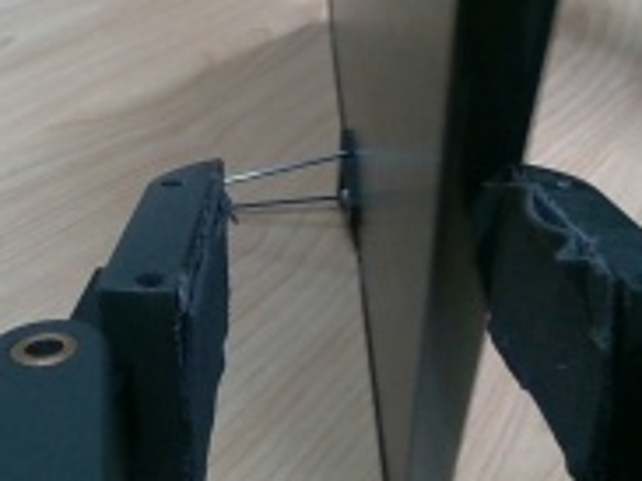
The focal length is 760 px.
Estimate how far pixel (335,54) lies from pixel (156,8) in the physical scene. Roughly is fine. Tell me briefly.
Approximately 96 millimetres.
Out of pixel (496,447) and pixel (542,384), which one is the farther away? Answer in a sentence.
The farther one is pixel (496,447).
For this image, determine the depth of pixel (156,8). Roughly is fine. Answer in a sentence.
It's 389 millimetres away.
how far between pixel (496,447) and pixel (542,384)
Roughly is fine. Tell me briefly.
Around 196 millimetres, point to point.
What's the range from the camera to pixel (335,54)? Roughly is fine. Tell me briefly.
Close to 398 millimetres.
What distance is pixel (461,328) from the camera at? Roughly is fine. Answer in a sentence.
It's roughly 129 millimetres from the lens.
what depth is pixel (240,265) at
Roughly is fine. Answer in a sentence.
Its depth is about 296 millimetres.
